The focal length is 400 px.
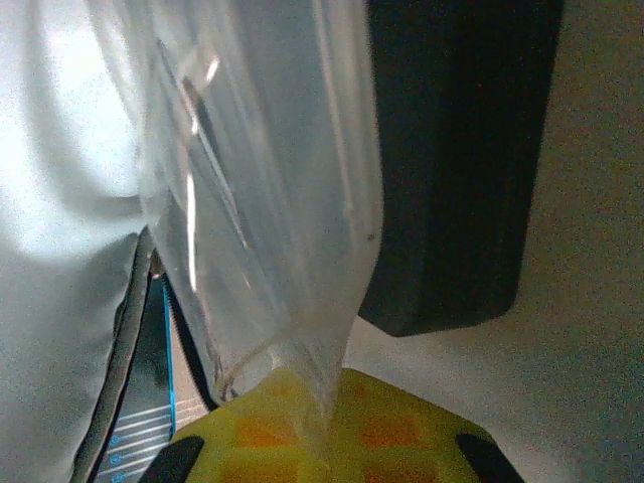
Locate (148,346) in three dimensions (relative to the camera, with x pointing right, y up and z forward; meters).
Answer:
(-0.313, -0.181, 0.701)

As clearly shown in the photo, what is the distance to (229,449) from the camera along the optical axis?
6.0 centimetres

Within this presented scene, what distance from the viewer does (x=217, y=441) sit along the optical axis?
2.42 inches

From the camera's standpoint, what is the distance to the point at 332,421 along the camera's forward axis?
67 mm

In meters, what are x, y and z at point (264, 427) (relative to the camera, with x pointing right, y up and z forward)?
(-0.010, -0.032, 0.069)

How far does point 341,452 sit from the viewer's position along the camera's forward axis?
5.9 cm

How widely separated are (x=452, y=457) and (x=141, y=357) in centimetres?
74.5

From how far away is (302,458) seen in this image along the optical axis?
57mm

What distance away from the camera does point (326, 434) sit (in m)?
0.063

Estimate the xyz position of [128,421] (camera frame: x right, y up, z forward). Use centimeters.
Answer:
(-34.9, -31.4, 69.7)

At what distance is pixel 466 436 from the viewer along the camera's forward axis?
0.203 feet

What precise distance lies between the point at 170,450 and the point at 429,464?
0.039 metres

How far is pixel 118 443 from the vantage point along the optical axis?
0.692 meters

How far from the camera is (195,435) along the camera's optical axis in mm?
64

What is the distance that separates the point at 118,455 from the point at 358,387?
2.615 ft
